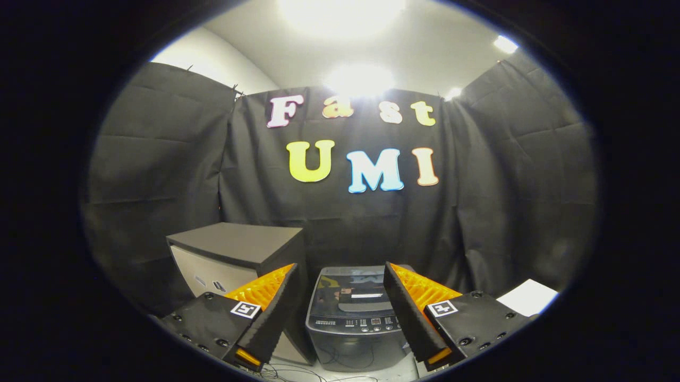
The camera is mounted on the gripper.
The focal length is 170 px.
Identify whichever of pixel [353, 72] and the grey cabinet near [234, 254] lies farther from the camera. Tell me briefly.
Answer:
I'd go with pixel [353, 72].
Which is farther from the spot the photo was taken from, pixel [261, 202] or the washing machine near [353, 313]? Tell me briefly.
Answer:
The more distant is pixel [261, 202].
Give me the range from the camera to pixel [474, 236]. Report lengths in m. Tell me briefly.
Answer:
About 0.832 metres from the camera.
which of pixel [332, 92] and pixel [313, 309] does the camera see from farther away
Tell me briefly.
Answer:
Pixel [332, 92], by depth.
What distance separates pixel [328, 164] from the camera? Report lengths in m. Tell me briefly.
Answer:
I'd estimate 1.130 metres.
